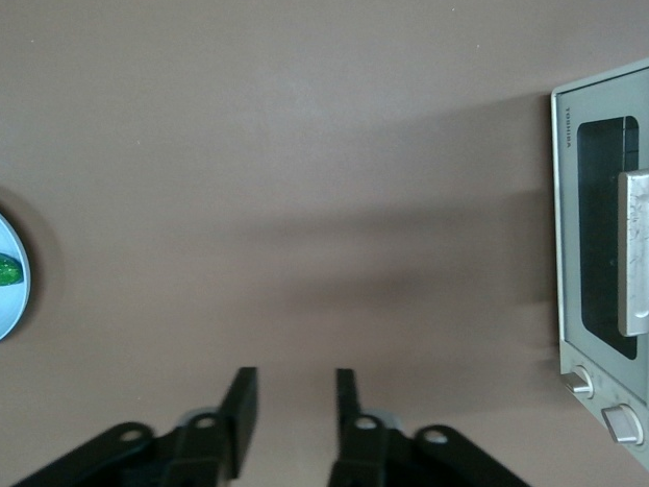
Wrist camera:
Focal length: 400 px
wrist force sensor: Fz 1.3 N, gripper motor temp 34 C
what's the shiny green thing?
a small green object on a pale blue round dish, mostly out of frame
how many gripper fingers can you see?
two fingers
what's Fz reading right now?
Fz is reading 1.3 N.
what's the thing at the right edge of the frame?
It's a small toaster oven, partly cut off by the frame.
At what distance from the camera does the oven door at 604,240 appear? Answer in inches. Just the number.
15.3
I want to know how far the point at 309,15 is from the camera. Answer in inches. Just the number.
17.9
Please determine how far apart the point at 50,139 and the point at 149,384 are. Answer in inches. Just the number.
13.5
